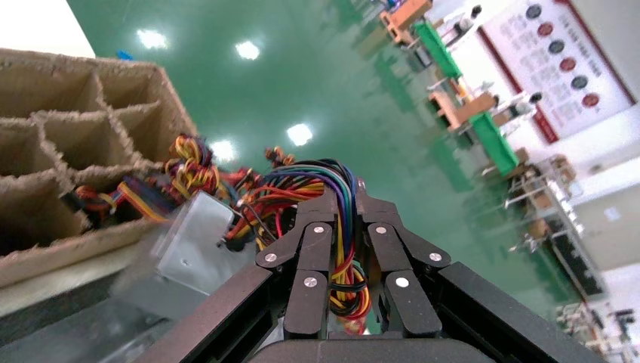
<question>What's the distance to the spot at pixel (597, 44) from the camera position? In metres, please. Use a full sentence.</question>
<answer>Relative to the camera, the spot at pixel (597, 44) sits at a depth of 4.548 metres.</answer>
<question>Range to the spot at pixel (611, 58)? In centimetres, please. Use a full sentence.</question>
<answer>The spot at pixel (611, 58) is at a depth of 453.1 centimetres.</answer>
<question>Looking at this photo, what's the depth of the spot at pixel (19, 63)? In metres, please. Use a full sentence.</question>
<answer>Along the camera's viewing axis, the spot at pixel (19, 63) is 0.407 metres out.</answer>
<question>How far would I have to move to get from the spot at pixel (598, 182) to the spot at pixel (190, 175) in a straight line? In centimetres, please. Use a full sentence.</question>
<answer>The real-world distance between the spot at pixel (598, 182) and the spot at pixel (190, 175) is approximately 597.1 centimetres.</answer>
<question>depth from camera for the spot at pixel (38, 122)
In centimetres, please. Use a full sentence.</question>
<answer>The spot at pixel (38, 122) is at a depth of 39.6 centimetres.</answer>
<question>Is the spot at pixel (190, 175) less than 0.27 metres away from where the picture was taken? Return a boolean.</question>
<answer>false</answer>
